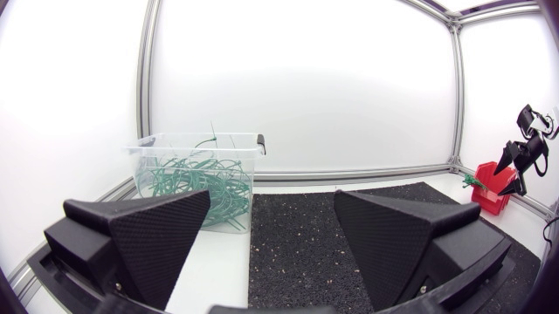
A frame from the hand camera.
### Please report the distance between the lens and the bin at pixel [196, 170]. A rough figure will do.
12 inches

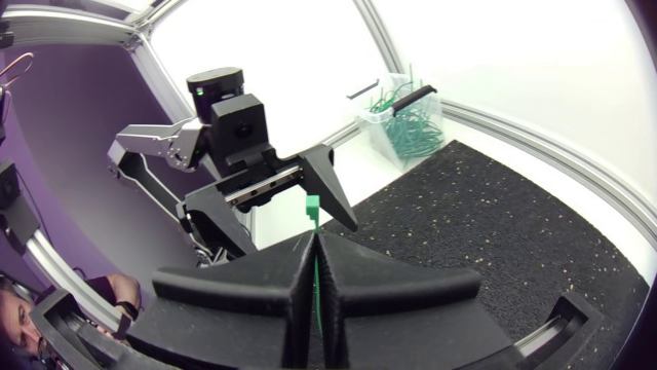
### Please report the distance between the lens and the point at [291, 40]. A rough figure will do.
27 inches

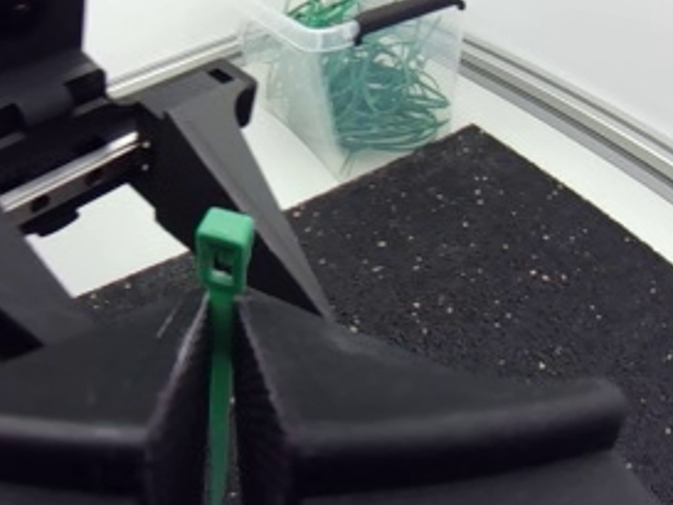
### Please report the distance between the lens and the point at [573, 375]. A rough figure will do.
14 inches

